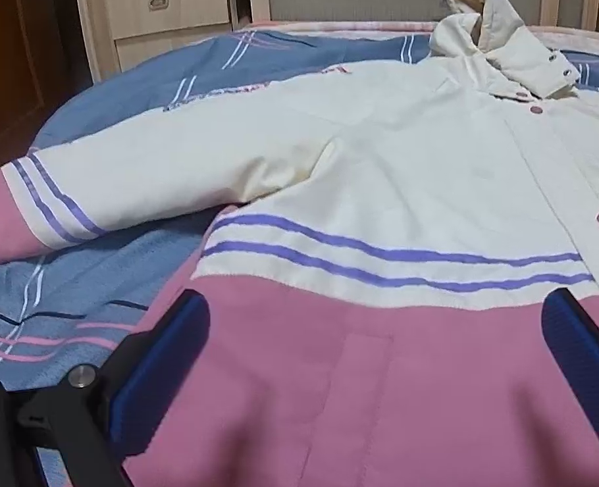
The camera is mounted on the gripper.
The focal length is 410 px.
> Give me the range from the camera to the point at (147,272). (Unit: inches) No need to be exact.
10 inches
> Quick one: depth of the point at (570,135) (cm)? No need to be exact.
33 centimeters
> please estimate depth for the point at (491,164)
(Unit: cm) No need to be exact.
31 centimeters
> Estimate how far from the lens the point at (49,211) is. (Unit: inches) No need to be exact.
11 inches
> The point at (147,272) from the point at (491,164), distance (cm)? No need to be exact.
28 centimeters
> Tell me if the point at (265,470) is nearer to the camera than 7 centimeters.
no
